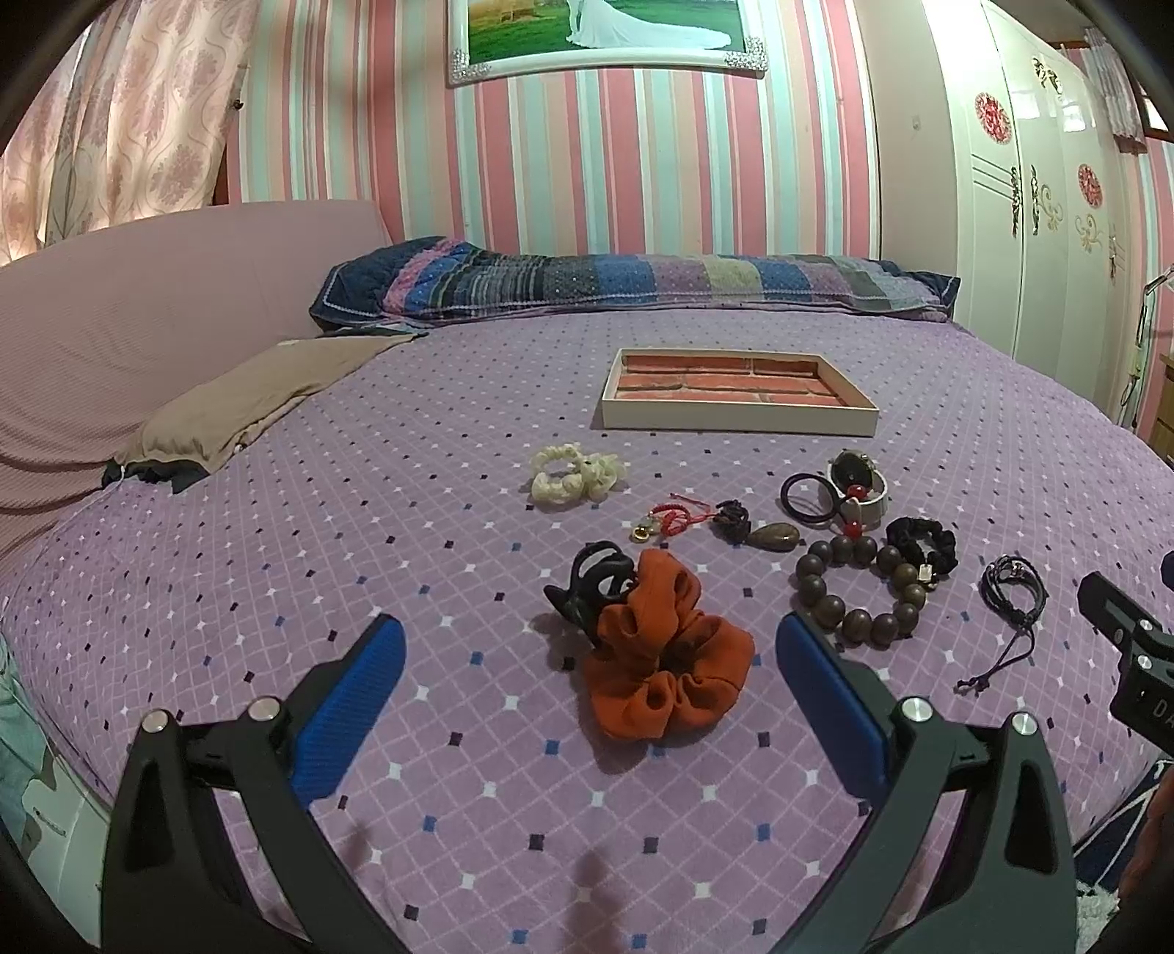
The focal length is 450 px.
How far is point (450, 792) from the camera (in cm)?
17.2
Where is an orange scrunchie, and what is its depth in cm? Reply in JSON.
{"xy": [670, 667], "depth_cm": 21.0}
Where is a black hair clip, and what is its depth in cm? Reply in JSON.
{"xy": [580, 604], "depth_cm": 22.8}
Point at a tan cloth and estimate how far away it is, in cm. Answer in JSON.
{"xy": [221, 415], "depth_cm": 59.3}
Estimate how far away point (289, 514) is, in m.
0.371
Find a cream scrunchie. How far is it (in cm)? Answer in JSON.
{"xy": [593, 475], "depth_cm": 36.0}
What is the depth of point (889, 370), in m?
0.678
